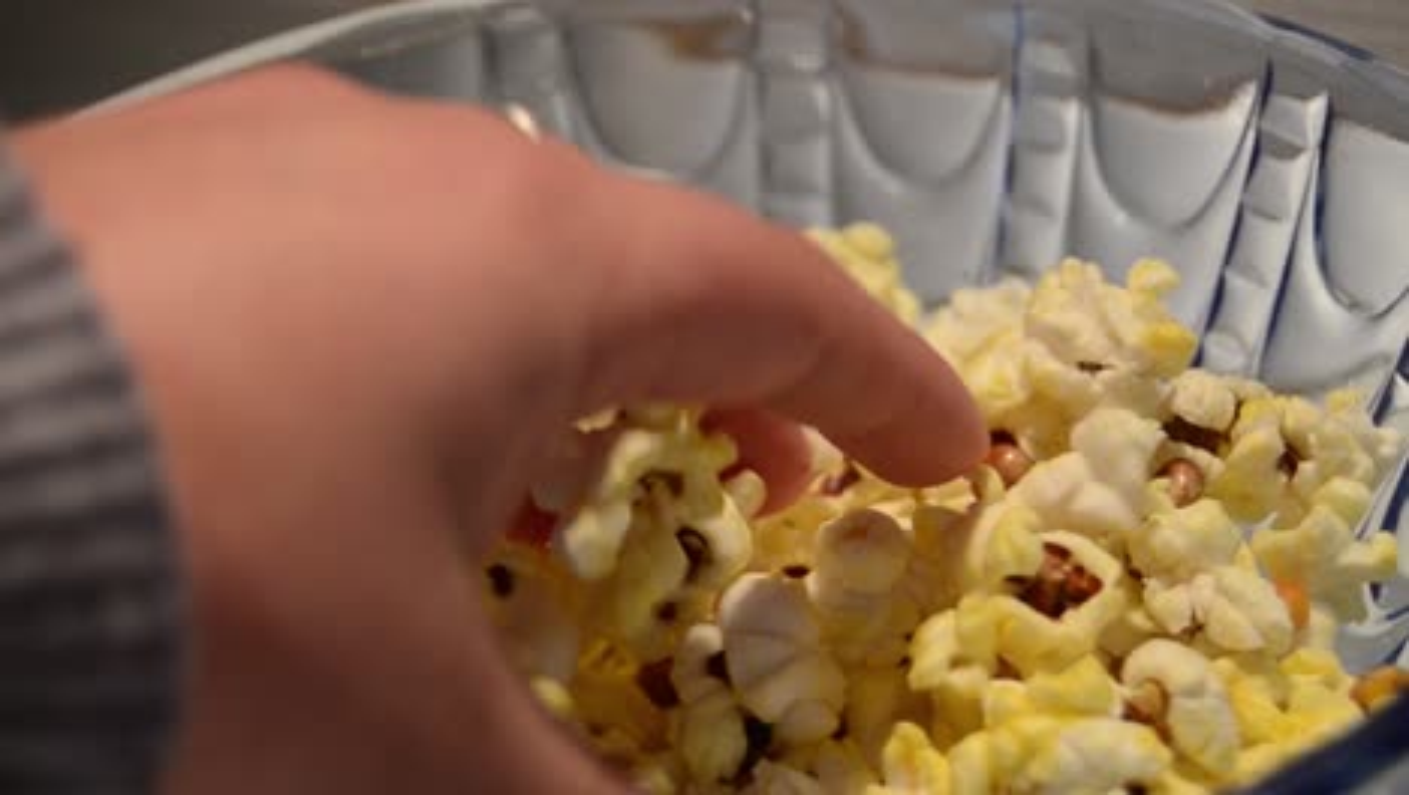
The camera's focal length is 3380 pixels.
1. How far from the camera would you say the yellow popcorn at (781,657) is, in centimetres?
Roughly 47.2 cm.
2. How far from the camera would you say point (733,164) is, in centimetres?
Roughly 62.1 cm.
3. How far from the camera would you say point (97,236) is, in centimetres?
Roughly 36.3 cm.
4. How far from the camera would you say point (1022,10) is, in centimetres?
Roughly 59.4 cm.
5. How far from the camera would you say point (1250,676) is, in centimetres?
Roughly 48.3 cm.
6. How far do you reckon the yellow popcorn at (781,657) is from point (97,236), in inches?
Roughly 5.6 in.
